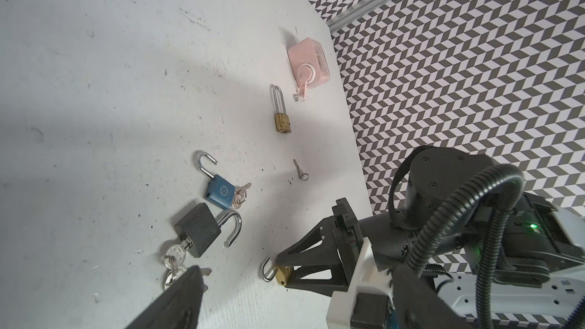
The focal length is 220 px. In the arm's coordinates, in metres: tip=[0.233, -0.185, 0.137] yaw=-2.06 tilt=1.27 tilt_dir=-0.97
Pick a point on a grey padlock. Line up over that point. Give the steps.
Grey padlock: at (198, 228)
Going straight down, the gripper lands at: (146, 286)
Gap right in the picture ~ 0.024 m
Gap up in the picture ~ 0.039 m
Picture right, in the arm's axes = (cos(yaw), sin(yaw)) = (cos(-2.06), sin(-2.06)) = (-0.470, -0.883)
Picture up, in the arm's axes = (-sin(yaw), cos(yaw)) = (0.883, -0.470)
Move = gap right * picture right + gap up * picture up = 0.024 * (-0.470, -0.883) + 0.039 * (0.883, -0.470) = (0.023, -0.040) m
New position = tip + move = (0.233, -0.185) + (0.023, -0.040) = (0.256, -0.225) m
Length of the move = sqrt(0.023**2 + (-0.040)**2) = 0.046 m
Lined up before the move (within 0.02 m)? 0.046 >= 0.02, so no
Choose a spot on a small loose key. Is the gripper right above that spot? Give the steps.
Small loose key: at (301, 174)
Going straight down, the gripper lands at: (146, 286)
Gap right in the picture ~ 0.200 m
Gap up in the picture ~ 0.158 m
Picture right, in the arm's axes = (cos(yaw), sin(yaw)) = (cos(-2.06), sin(-2.06)) = (-0.470, -0.883)
Picture up, in the arm's axes = (-sin(yaw), cos(yaw)) = (0.883, -0.470)
Move = gap right * picture right + gap up * picture up = 0.200 * (-0.470, -0.883) + 0.158 * (0.883, -0.470) = (0.046, -0.251) m
New position = tip + move = (0.233, -0.185) + (0.046, -0.251) = (0.279, -0.436) m
Length of the move = sqrt(0.046**2 + (-0.251)**2) = 0.255 m
Lined up (within 0.02 m)? 0.255 >= 0.02, so no
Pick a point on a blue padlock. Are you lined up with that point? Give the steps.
Blue padlock: at (223, 196)
Going straight down, the gripper lands at: (146, 286)
Gap right in the picture ~ 0.045 m
Gap up in the picture ~ 0.071 m
Picture right, in the arm's axes = (cos(yaw), sin(yaw)) = (cos(-2.06), sin(-2.06)) = (-0.470, -0.883)
Picture up, in the arm's axes = (-sin(yaw), cos(yaw)) = (0.883, -0.470)
Move = gap right * picture right + gap up * picture up = 0.045 * (-0.470, -0.883) + 0.071 * (0.883, -0.470) = (0.042, -0.073) m
New position = tip + move = (0.233, -0.185) + (0.042, -0.073) = (0.275, -0.258) m
Length of the move = sqrt(0.042**2 + (-0.073)**2) = 0.084 m
Lined up (within 0.02 m)? 0.084 >= 0.02, so no
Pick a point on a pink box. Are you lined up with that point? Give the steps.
Pink box: at (308, 67)
Going straight down, the gripper lands at: (146, 286)
Gap right in the picture ~ 0.161 m
Gap up in the picture ~ 0.338 m
Picture right, in the arm's axes = (cos(yaw), sin(yaw)) = (cos(-2.06), sin(-2.06)) = (-0.470, -0.883)
Picture up, in the arm's axes = (-sin(yaw), cos(yaw)) = (0.883, -0.470)
Move = gap right * picture right + gap up * picture up = 0.161 * (-0.470, -0.883) + 0.338 * (0.883, -0.470) = (0.223, -0.301) m
New position = tip + move = (0.233, -0.185) + (0.223, -0.301) = (0.456, -0.486) m
Length of the move = sqrt(0.223**2 + (-0.301)**2) = 0.375 m
Lined up (within 0.02 m)? 0.375 >= 0.02, so no
